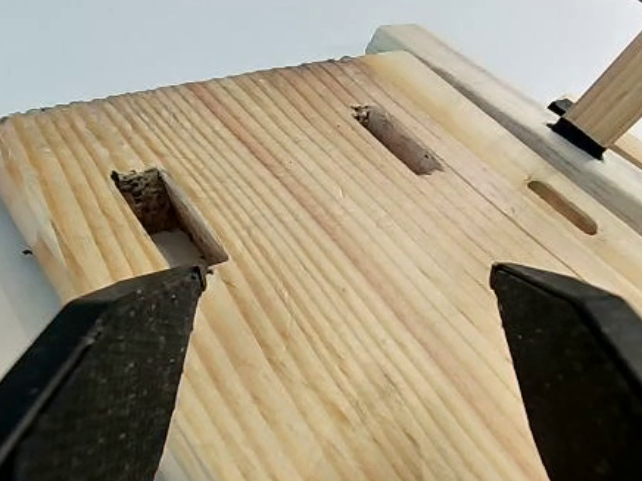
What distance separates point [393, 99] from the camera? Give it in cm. 19.2 cm, roughly.
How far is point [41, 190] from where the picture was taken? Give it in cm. 11.8 cm from the camera.
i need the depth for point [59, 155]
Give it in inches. Its depth is about 5.0 in.
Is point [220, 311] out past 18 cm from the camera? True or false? false
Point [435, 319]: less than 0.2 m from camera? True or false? true
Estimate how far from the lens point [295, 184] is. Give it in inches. 5.6 in, roughly.
